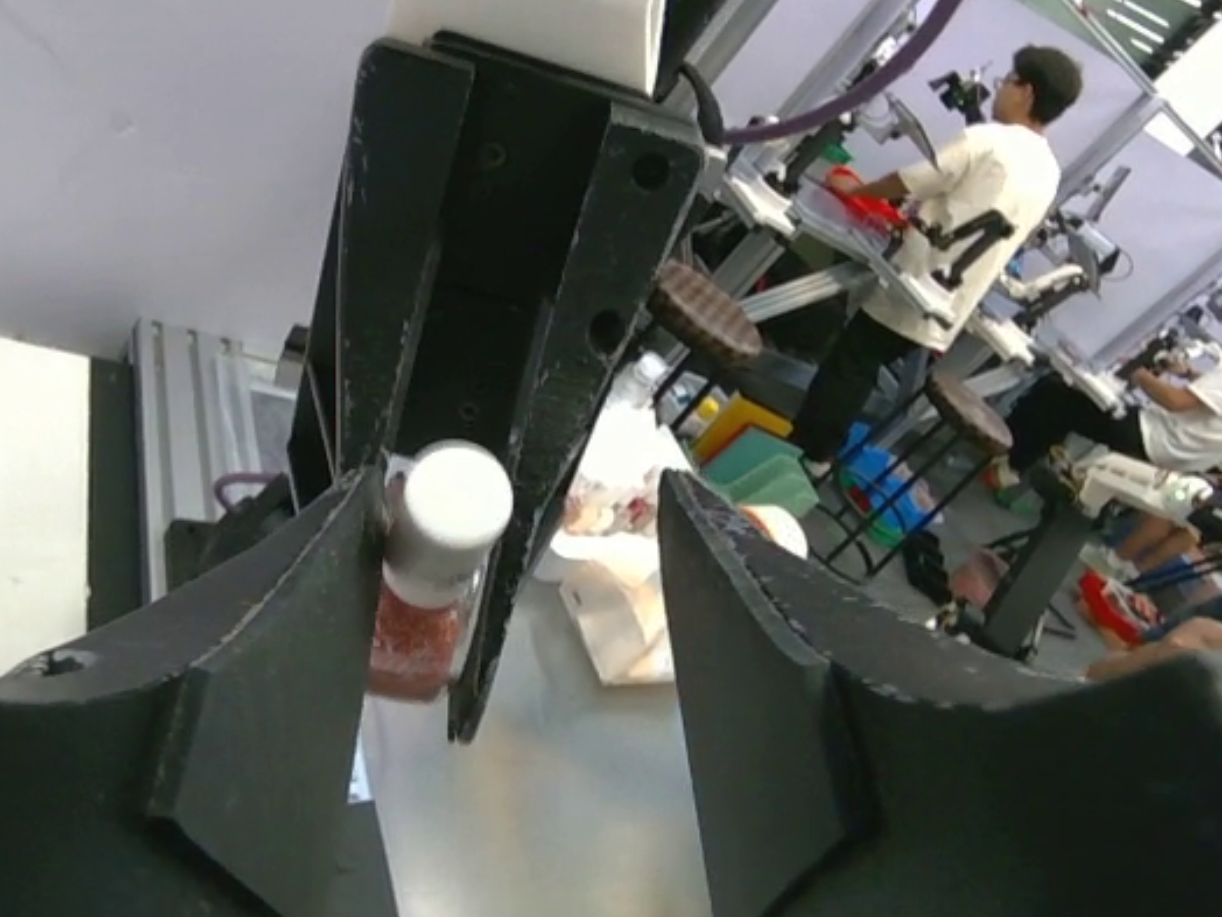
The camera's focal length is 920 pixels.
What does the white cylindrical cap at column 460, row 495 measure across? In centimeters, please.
roughly 1.5 centimeters
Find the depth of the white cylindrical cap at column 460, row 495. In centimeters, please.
Approximately 13.3 centimeters.
